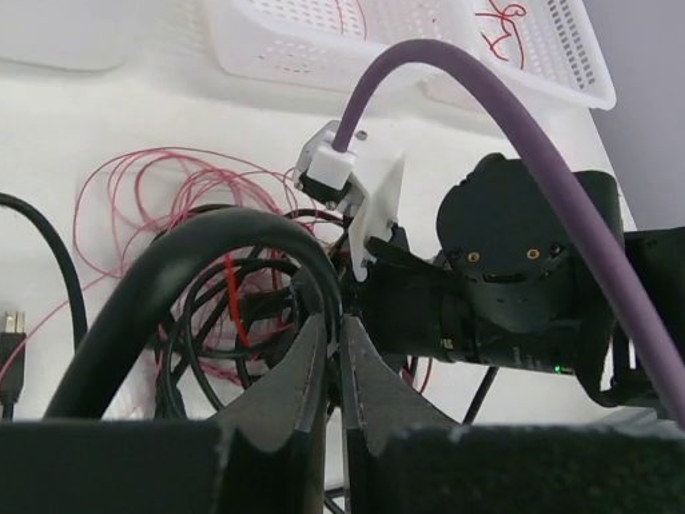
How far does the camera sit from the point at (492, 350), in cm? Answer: 26.7
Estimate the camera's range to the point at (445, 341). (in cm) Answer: 27.7
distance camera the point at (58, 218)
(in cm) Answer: 34.8
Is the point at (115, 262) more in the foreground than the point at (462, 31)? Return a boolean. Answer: True
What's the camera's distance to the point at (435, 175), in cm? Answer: 57.4
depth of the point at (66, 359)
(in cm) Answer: 32.2
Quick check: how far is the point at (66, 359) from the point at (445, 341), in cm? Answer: 23.2
